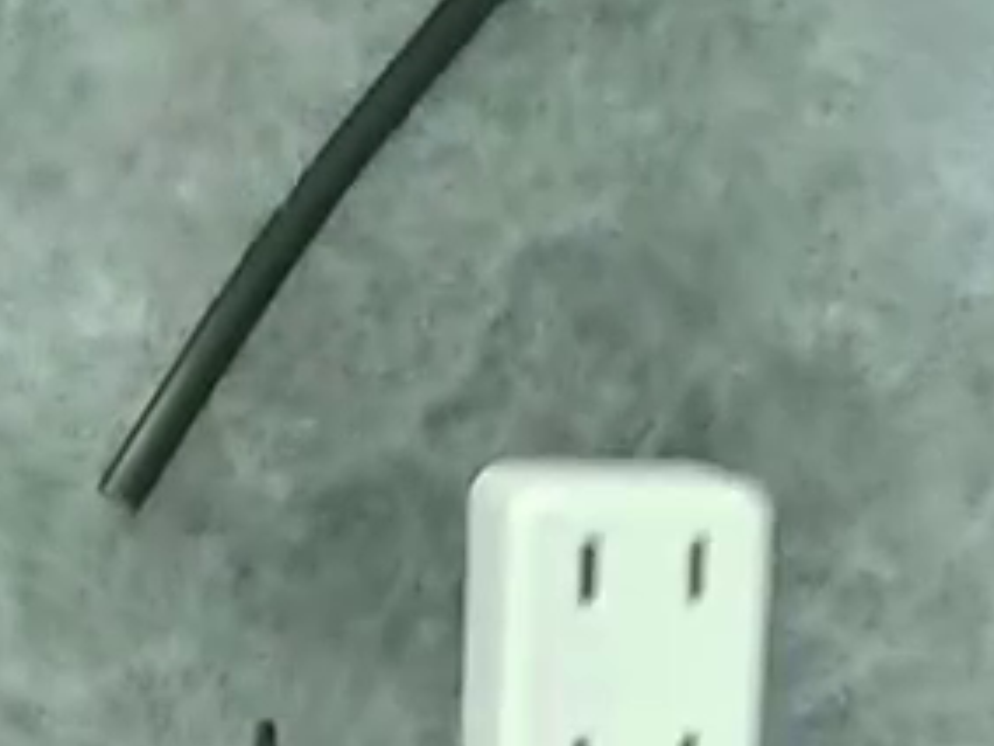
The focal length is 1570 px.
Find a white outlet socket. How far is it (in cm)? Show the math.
Position in the image: (610, 698)
Opposite edges: (462, 690), (759, 697)
Span in pixels = √((759 - 462)² + (697 - 690)²) = 297 px
Physical span ≈ 3.3 cm
Depth = focal length · physical span / span in pixels = 1570 · 3.3 / 297 = 17.4 cm
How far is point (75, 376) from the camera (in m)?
0.178
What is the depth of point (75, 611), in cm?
17.7
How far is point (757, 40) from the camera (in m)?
0.198
